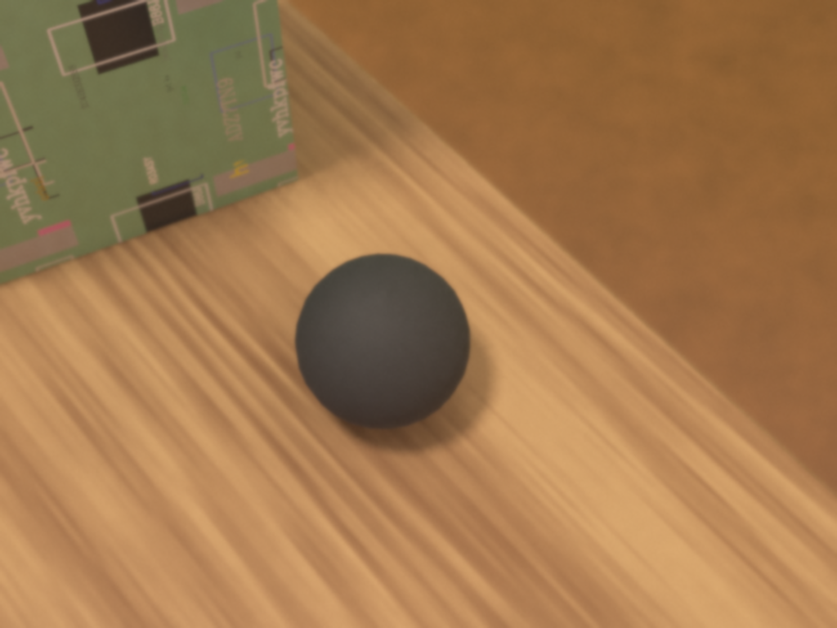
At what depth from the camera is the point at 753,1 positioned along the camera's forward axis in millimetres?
1625

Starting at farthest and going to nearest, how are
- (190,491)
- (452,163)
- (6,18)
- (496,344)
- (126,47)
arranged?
(452,163) → (496,344) → (190,491) → (126,47) → (6,18)

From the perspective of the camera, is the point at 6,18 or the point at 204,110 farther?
the point at 204,110

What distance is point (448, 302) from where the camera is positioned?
0.991 ft

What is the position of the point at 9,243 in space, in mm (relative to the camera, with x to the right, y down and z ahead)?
(-109, -19, 333)

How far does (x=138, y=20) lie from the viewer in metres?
0.290

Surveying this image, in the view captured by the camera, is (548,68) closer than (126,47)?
No

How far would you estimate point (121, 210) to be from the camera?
0.342 metres

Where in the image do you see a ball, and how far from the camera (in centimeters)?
(382,341), 29.1 centimeters

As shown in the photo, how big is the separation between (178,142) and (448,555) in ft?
0.420

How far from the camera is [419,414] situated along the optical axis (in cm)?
30.4

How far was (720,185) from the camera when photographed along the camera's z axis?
57.92 inches

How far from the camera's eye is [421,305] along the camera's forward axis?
0.296 metres

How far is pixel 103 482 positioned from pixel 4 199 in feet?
0.250

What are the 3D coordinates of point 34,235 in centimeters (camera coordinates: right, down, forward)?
(-10.3, -2.1, 33.5)

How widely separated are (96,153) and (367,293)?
83 mm

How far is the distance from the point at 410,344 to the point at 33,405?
106 mm

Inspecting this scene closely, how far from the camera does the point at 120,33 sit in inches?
11.45
